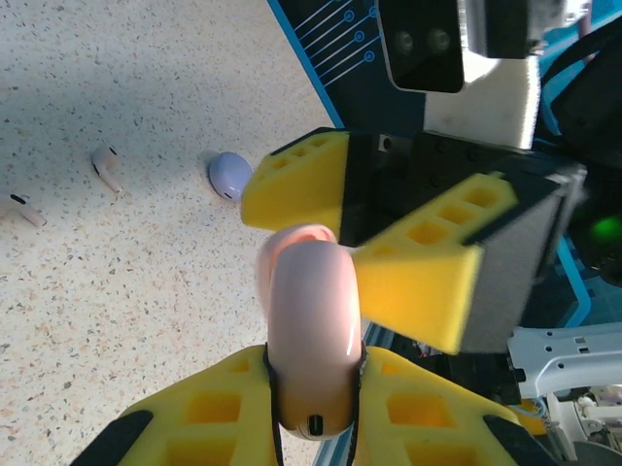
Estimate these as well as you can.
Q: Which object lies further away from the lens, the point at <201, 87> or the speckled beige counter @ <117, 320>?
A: the point at <201, 87>
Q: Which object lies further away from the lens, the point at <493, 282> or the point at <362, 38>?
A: the point at <362, 38>
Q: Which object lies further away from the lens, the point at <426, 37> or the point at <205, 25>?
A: the point at <205, 25>
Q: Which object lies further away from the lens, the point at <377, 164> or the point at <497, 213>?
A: the point at <377, 164>
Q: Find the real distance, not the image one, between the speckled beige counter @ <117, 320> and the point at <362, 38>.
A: 59 cm
